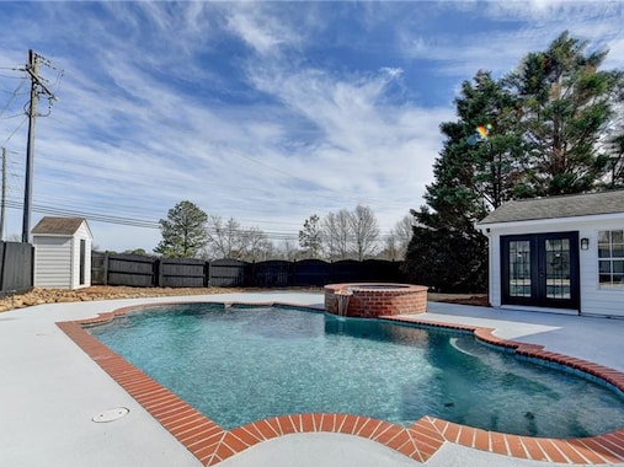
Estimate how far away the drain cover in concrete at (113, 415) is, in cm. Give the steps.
Opposite edges: (91, 420), (130, 410)
Physical size ≈ 34.6 cm
Apparent size = √((130 - 91)² + (420 - 410)²) = 40 px
Focal length ≈ 340 px
Distance from the camera = focal length · physical size / apparent size = 340 · 34.6 / 40 = 294.1 cm
